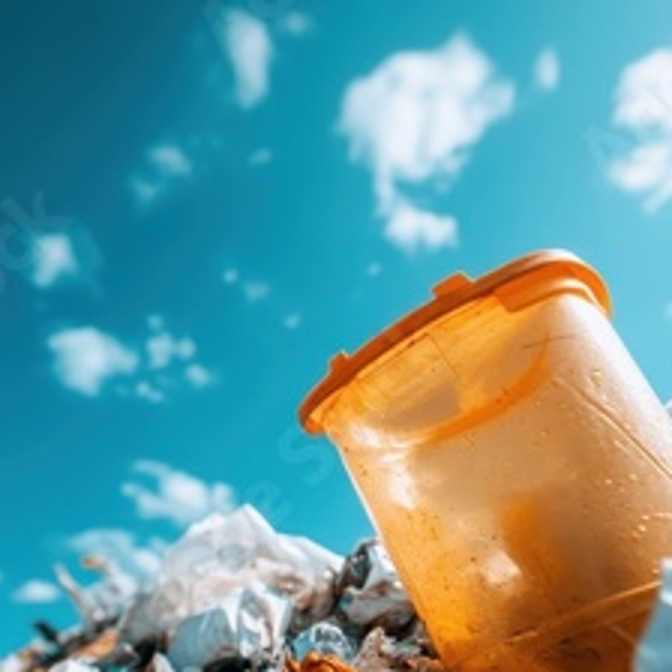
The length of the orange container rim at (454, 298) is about 12.4 centimetres.
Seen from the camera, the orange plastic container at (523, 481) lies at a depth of 28.6 centimetres.
